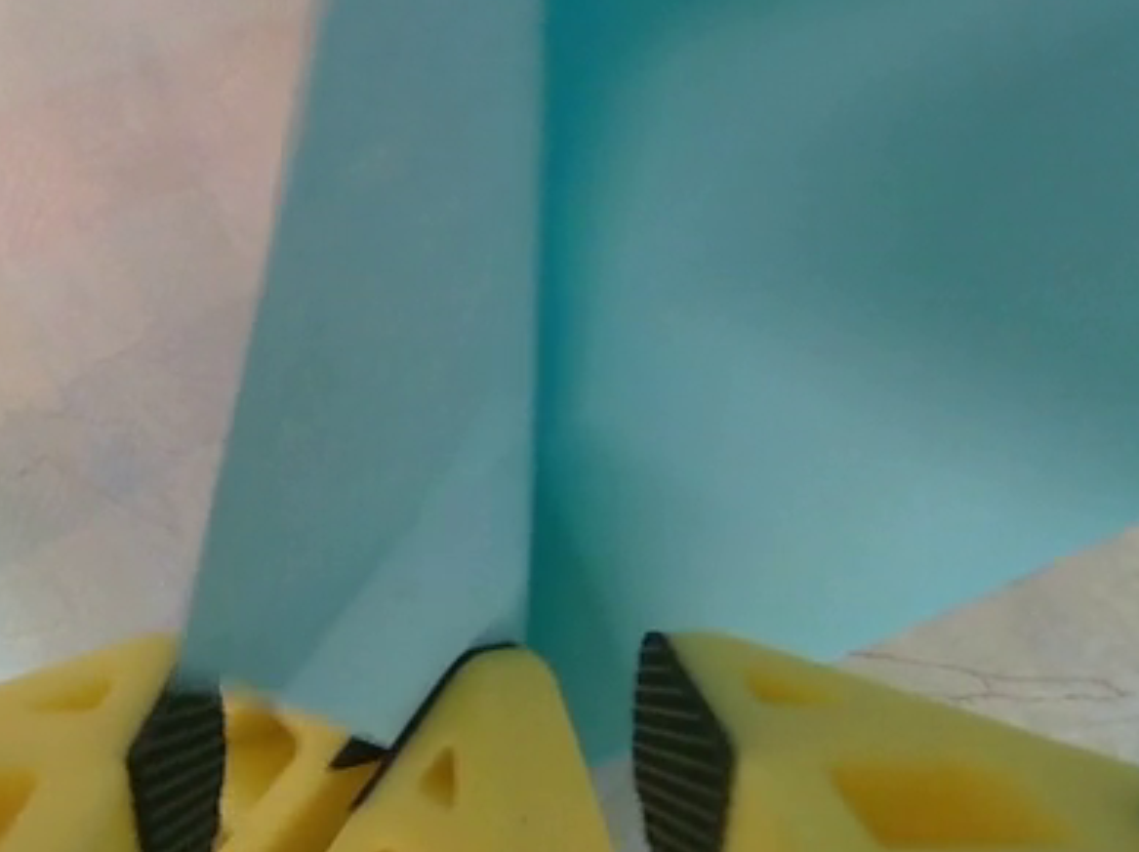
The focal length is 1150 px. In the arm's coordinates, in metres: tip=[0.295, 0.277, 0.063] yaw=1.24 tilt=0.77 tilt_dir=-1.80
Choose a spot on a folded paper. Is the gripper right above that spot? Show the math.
Folded paper: at (891, 136)
Going straight down, the gripper lands at: (426, 690)
Error right in the picture: about 0.008 m
Error up in the picture: about 0.033 m
Picture right, in the arm's axes = (cos(yaw), sin(yaw)) = (cos(1.24), sin(1.24)) = (0.325, 0.946)
Picture up, in the arm's axes = (-sin(yaw), cos(yaw)) = (-0.946, 0.325)
Move = error right * picture right + error up * picture up = 0.008 * (0.325, 0.946) + 0.033 * (-0.946, 0.325) = (-0.029, 0.018) m
Goal = tip + move = (0.295, 0.277) + (-0.029, 0.018) = (0.266, 0.295) m
Length of the move = sqrt((-0.029)^2 + 0.018^2) = 0.034 m
Lined up (within 0.02 m)? 0.034 >= 0.02, so no
